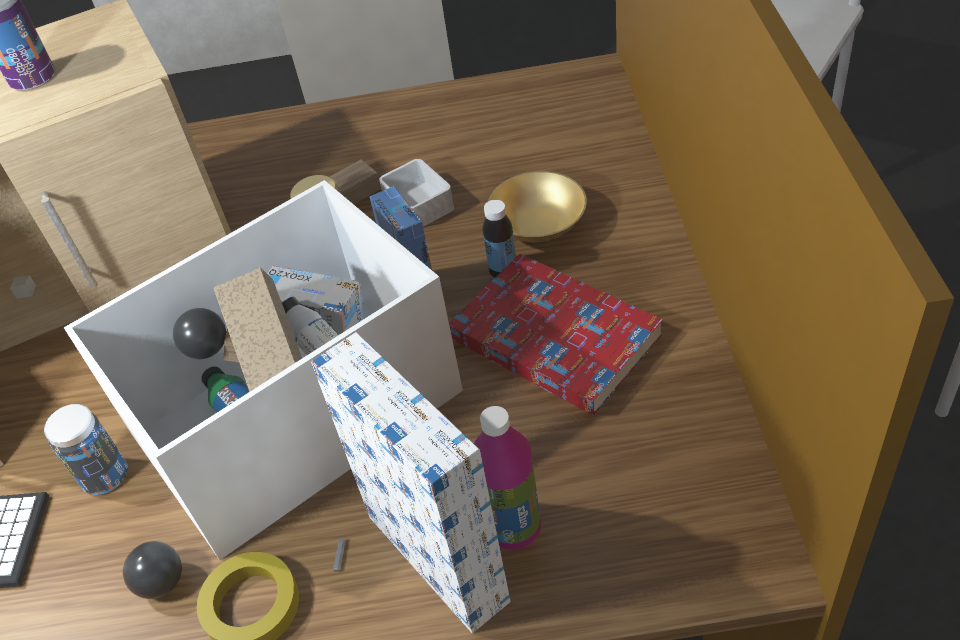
> How far from the camera would you say the bottle at (509, 479) is in centimetres? Roughly is fine. Write numbers in words.
One hundred seven centimetres
> Say how far the bottle at (509, 479) is from the box at (416, 478). [centimetres] Roughly is fine. Write numbers in words.
Eighteen centimetres
> What is the depth value of the spot at pixel (105, 277) in centimetres? Roughly is fine. Write numbers in words.
One hundred forty-nine centimetres
> Quick one: depth of the ball at (199, 333) in centimetres? Roughly is fine. Write numbers in words.
One hundred twenty-five centimetres
